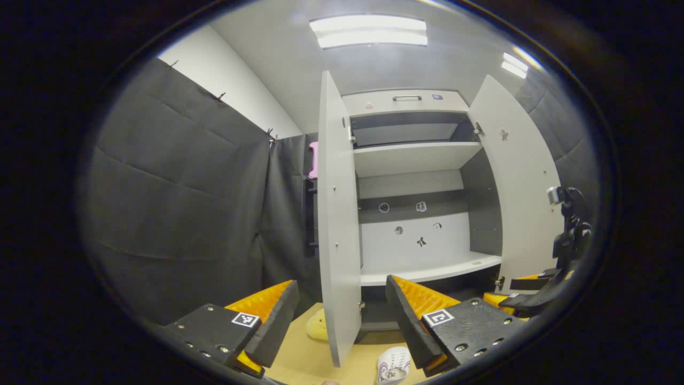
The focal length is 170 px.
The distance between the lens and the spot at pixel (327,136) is 0.272 meters.
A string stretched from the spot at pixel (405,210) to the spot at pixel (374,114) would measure 0.429 meters.
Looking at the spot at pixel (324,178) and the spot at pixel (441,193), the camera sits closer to the spot at pixel (324,178).
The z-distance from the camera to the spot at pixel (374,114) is 0.539 meters.
